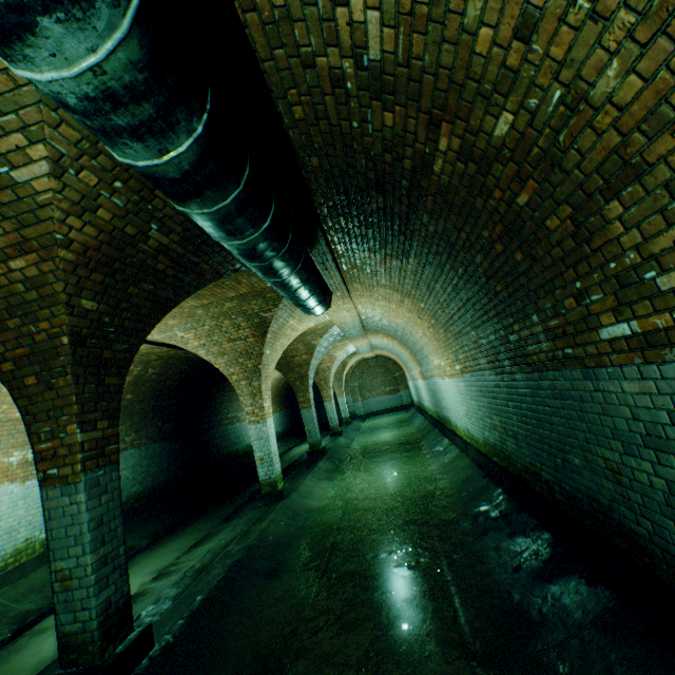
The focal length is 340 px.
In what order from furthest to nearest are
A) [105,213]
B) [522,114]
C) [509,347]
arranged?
[509,347]
[105,213]
[522,114]

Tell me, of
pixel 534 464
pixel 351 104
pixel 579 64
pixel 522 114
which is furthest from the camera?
pixel 534 464

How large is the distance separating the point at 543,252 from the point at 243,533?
649 cm

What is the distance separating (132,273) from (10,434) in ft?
21.2

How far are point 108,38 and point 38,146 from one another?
1666 millimetres

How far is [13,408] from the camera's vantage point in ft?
23.2

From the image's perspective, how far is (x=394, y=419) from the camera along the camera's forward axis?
23.5 metres

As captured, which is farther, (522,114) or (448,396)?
(448,396)

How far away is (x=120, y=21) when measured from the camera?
3.94 feet

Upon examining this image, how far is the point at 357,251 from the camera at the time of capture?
562 cm

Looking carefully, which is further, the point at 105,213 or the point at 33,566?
the point at 33,566

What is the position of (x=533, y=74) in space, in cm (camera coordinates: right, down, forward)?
(101, -136, 175)

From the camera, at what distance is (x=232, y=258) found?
4758 mm

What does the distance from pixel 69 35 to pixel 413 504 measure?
25.4ft

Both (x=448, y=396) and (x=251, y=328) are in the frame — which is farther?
(x=448, y=396)

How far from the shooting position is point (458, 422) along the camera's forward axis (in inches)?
348

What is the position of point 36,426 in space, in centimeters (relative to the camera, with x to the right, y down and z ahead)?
(-295, 87, 331)

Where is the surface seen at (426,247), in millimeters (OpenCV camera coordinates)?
(1174, -1188, 4445)

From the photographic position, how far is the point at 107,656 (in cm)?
305

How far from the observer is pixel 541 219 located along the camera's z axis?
7.98 feet

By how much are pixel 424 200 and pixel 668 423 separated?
265 centimetres

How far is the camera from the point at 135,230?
3.30m

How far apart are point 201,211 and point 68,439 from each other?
107 inches
